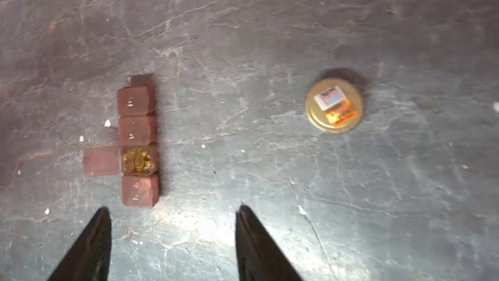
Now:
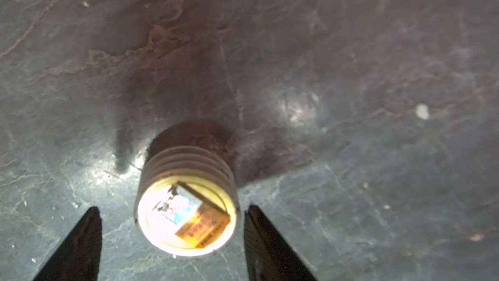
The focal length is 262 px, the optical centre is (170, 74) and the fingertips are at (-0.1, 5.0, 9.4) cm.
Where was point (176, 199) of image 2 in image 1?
[333, 92]
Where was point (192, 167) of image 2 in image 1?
[345, 84]
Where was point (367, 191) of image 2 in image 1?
[451, 149]
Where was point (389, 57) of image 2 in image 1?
[478, 68]
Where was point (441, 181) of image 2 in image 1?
out of view
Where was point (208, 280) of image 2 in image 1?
[320, 173]
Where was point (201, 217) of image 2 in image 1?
[345, 104]
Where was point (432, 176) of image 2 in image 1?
out of view
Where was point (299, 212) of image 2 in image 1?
[399, 146]
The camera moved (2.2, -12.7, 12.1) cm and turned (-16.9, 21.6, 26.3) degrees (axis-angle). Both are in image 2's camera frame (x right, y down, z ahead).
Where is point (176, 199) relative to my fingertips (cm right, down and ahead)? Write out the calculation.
Match in image 1: (333, 92)
Lens distortion: small
Corrected for the turn = (333, 92) rotated by (16.9, -21.6, -26.3) degrees = (200, -29)
Parallax in y = -29 − 199 = -228 px
Pixels from centre = -29 − 74 = -103 px
Depth = (focal length × move down − pixels from centre × move ahead) / parallax = (262 × (-12.7) − (-103) × 12.1) / (-228) = (-3327.4 − (-1246.3)) / (-228) = -2081.1 / (-228) = 9.1 cm
Right of the camera ≈ 0.2 cm
Down from the camera ≈ 4.1 cm
From the fingertips = (right, down, depth) − fingertips = (0.2, 4.1, 9.1) − (-0.1, 5.0, 9.4) = (0.3, -0.9, -0.3) cm
Would the fingertips close on that exact spot? maybe
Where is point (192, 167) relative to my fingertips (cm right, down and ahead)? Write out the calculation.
Match in image 1: (345, 84)
Lens distortion: small
Corrected for the turn = (345, 84) rotated by (16.9, -21.6, -26.3) degrees = (207, -41)
Parallax in y = -41 − 167 = -208 px
Pixels from centre = -41 − 74 = -115 px
Depth = (focal length × move down − pixels from centre × move ahead) / parallax = (262 × (-12.7) − (-115) × 12.1) / (-208) = (-3327.4 − (-1391.5)) / (-208) = -1935.9 / (-208) = 9.3 cm
Right of the camera ≈ 0.8 cm
Down from the camera ≈ 3.1 cm
From the fingertips = (right, down, depth) − fingertips = (0.8, 3.1, 9.3) − (-0.1, 5.0, 9.4) = (0.9, -1.9, -0.1) cm
Would the fingertips close on that exact spot? no
